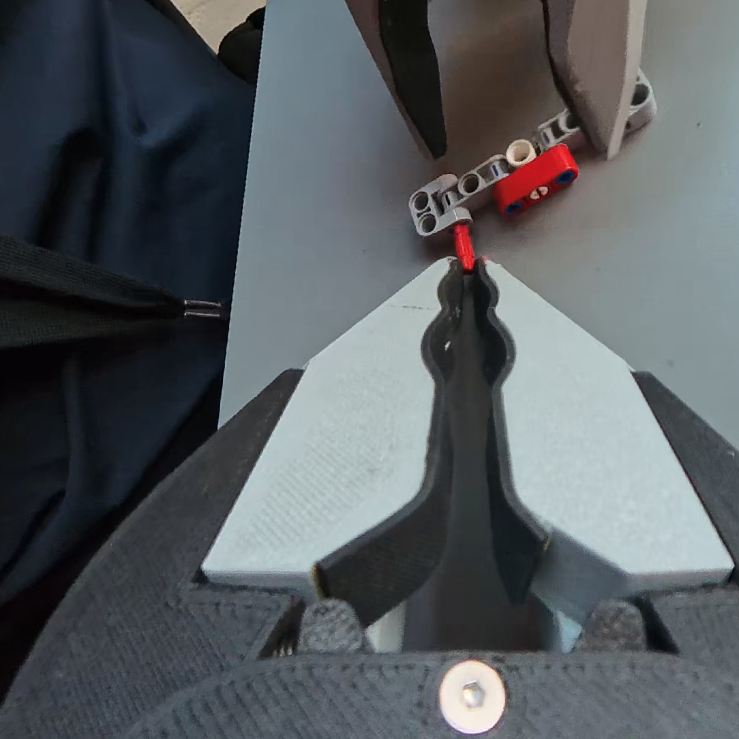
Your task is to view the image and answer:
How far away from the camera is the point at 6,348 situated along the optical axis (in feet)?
0.701

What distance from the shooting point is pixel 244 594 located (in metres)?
0.069

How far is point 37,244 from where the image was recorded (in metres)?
0.226

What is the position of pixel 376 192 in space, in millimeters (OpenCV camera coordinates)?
(5, -59, 179)

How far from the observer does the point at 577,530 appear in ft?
0.221

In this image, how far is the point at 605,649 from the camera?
0.182ft

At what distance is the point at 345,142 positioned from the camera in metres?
0.191

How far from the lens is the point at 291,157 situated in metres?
0.207

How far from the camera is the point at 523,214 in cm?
14.4

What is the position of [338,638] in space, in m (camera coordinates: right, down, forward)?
(-0.002, 0.027, 0.062)

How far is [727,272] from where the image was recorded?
0.361 ft

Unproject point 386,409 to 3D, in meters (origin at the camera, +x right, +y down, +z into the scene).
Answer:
(0.004, 0.006, 0.089)
